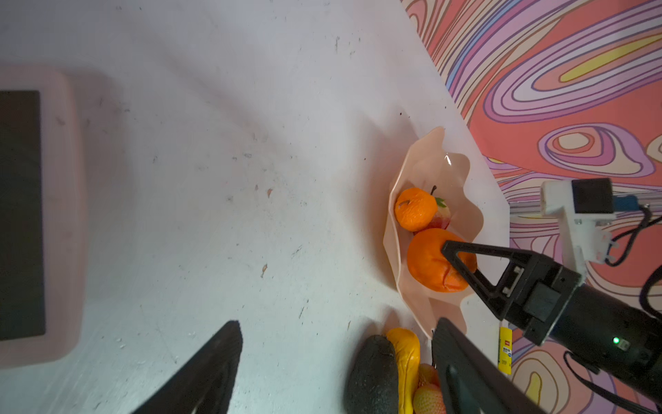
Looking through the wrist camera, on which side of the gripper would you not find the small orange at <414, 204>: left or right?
left

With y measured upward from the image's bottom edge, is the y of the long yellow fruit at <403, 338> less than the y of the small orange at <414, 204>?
yes

